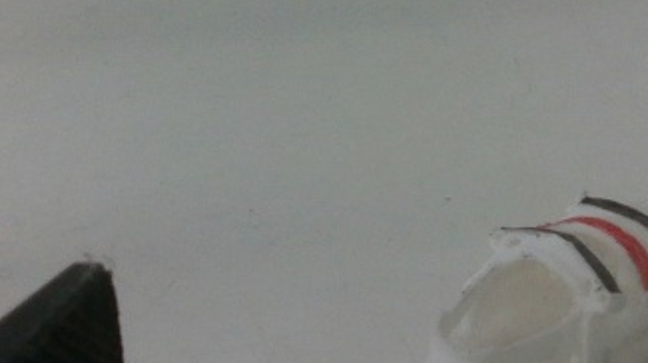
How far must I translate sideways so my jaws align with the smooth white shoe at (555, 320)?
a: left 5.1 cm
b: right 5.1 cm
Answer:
b
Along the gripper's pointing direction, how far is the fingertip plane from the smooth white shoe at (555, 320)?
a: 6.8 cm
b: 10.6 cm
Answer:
b
